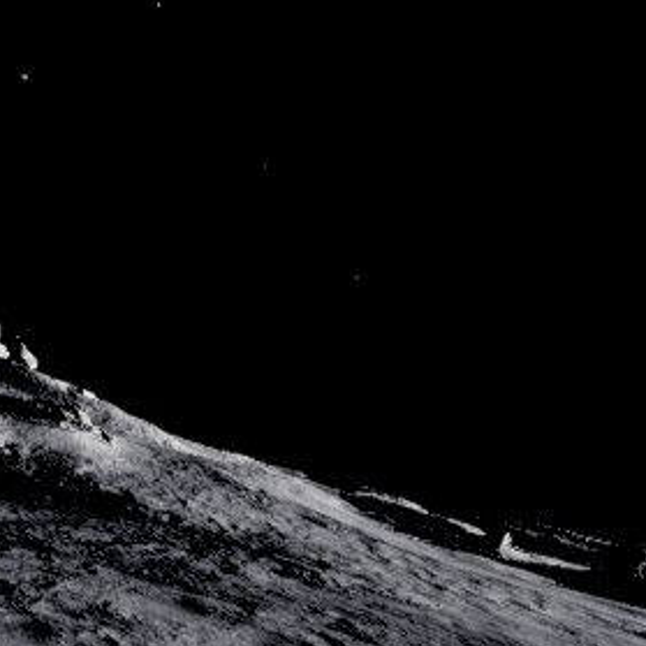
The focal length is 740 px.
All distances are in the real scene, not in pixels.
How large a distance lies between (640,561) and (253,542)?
195 feet

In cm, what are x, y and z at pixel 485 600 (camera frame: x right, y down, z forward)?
(510, 908, 2376)

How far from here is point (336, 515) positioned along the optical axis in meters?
52.8

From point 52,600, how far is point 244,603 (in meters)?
4.17

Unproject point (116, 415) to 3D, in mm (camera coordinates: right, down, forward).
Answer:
(-22030, 10240, 75871)

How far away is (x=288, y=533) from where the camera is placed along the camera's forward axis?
31.8 m

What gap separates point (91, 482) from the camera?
3307cm

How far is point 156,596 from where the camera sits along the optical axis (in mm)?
10753

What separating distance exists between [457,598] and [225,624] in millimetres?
14275

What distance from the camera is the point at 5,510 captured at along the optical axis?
20.2m

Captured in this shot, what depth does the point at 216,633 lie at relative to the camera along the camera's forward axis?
8970 mm

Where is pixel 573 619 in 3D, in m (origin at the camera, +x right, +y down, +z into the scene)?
(8.37, 10.31, 25.65)

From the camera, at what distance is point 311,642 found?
9937mm

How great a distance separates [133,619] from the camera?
340 inches

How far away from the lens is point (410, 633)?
43.5 ft
